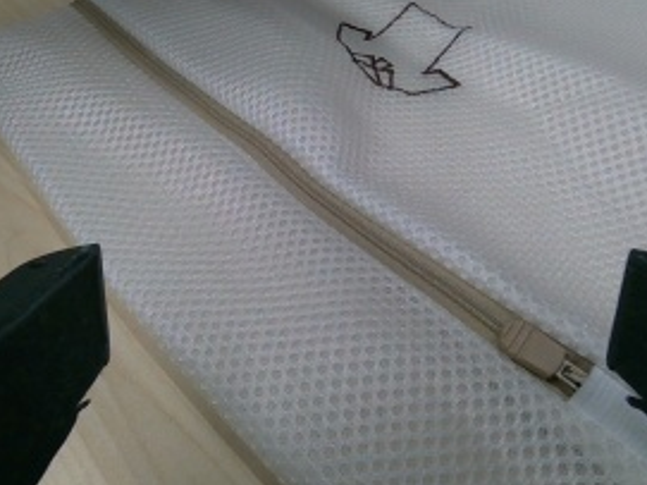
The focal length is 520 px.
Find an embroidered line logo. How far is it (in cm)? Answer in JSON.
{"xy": [395, 53], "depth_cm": 23.5}
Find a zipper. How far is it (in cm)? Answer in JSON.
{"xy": [526, 342], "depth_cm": 14.7}
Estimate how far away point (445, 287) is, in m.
0.16
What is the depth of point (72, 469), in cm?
13.4
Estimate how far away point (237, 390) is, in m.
0.14
